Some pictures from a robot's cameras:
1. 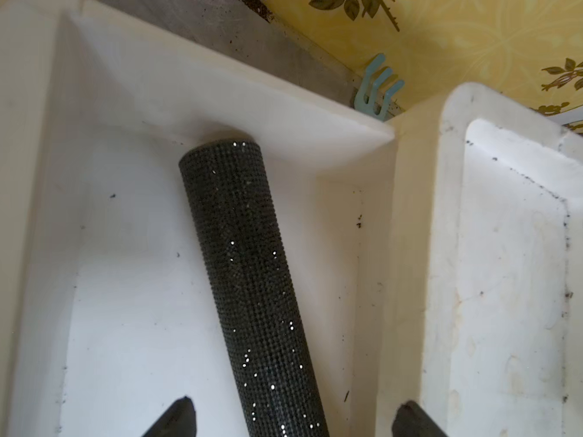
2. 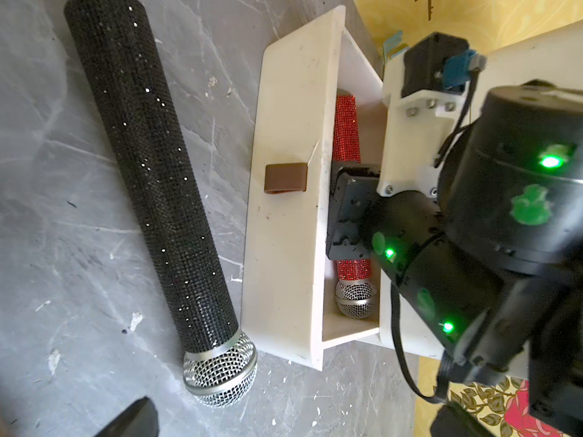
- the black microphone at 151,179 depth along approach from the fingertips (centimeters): 10
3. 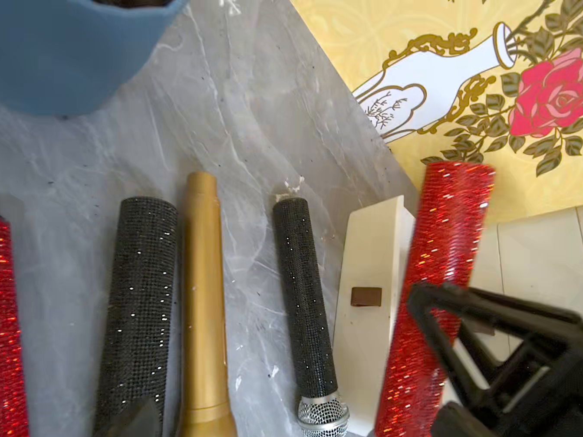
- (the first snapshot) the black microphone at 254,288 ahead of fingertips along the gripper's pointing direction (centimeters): 5
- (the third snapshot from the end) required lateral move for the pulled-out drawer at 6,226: left
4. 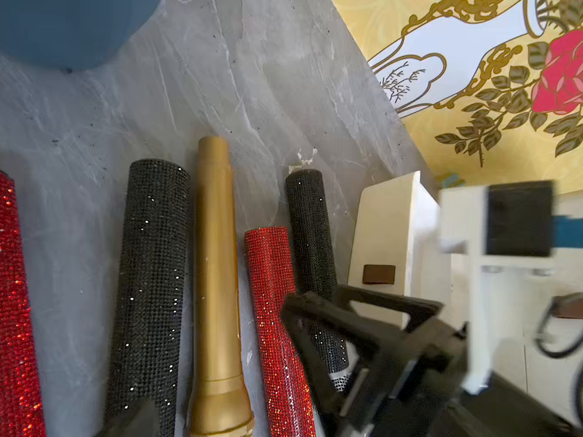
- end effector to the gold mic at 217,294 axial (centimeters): 12
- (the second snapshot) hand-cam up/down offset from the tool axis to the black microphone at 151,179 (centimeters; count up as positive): 5
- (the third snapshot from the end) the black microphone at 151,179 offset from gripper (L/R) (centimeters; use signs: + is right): -8
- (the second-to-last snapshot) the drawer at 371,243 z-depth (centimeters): 37
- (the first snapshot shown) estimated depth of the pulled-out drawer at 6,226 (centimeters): 7
